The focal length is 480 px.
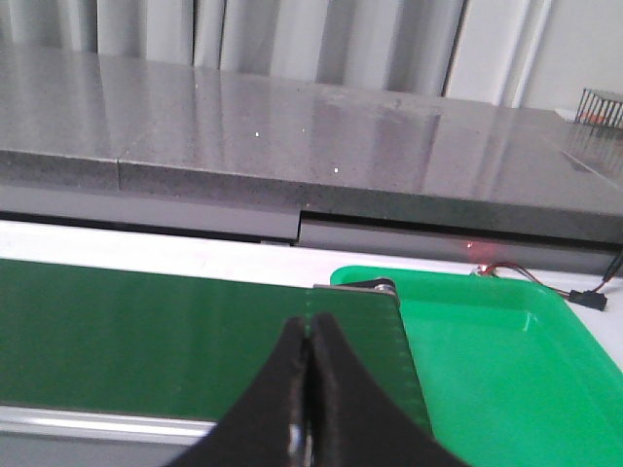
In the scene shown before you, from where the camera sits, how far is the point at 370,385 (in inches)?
3.15

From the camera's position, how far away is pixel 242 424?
0.230ft

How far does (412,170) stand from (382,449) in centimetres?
63.0

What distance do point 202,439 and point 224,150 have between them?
23.76 inches

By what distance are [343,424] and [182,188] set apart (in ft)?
1.788

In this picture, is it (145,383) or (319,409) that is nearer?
(319,409)

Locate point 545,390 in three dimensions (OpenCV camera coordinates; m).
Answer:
(0.218, 0.155, 0.445)

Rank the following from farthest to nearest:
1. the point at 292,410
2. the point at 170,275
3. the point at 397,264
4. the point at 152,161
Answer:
the point at 397,264 → the point at 152,161 → the point at 170,275 → the point at 292,410

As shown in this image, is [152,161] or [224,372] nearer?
[224,372]

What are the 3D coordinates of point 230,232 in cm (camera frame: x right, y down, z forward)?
(-10.2, 1.3, 62.6)

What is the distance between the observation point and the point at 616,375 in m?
0.428

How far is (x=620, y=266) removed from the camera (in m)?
0.641

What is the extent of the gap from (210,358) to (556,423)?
0.298 m

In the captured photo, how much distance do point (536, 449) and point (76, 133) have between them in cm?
61.9

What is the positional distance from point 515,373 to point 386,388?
0.197 m

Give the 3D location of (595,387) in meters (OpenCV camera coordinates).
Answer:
(0.262, 0.151, 0.441)

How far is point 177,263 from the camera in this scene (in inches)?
22.36

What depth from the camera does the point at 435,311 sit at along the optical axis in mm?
537

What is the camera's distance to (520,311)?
1.796 ft

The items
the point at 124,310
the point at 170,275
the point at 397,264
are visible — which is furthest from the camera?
the point at 397,264

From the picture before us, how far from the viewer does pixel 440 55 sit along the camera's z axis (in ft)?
3.792

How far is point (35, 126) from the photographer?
63.5 centimetres

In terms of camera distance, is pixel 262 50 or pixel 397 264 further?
pixel 262 50
